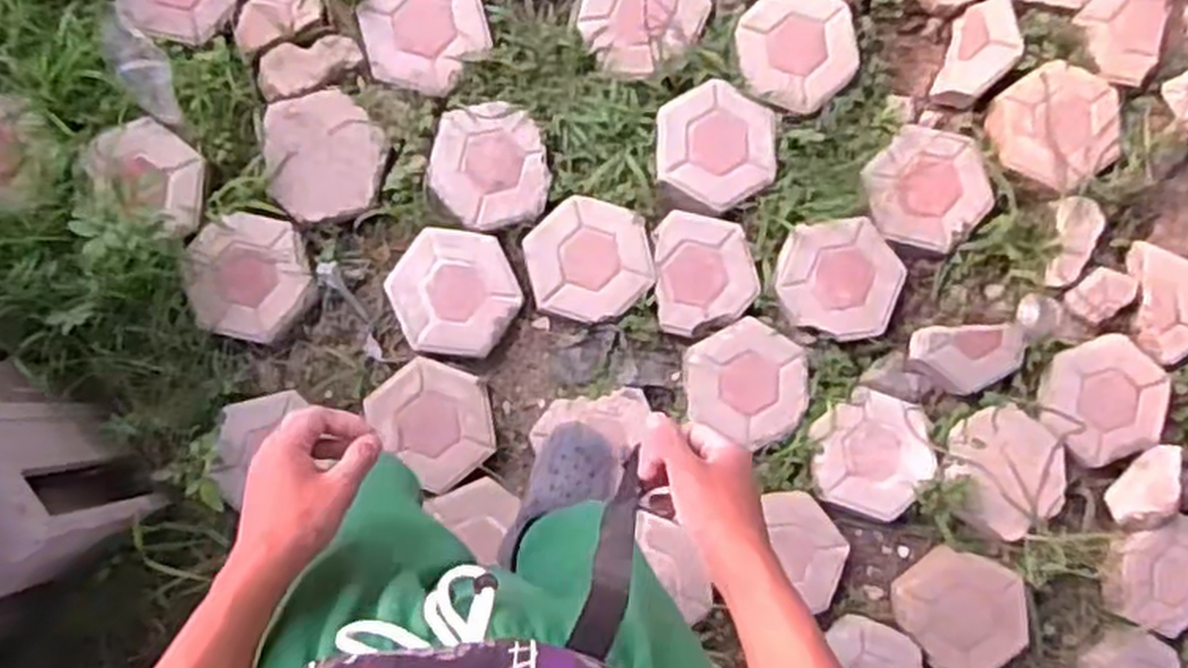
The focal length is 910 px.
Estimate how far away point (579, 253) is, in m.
1.484
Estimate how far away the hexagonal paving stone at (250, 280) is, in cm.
146.4
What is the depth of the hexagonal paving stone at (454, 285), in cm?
149.1
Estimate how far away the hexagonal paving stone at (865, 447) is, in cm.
148.1
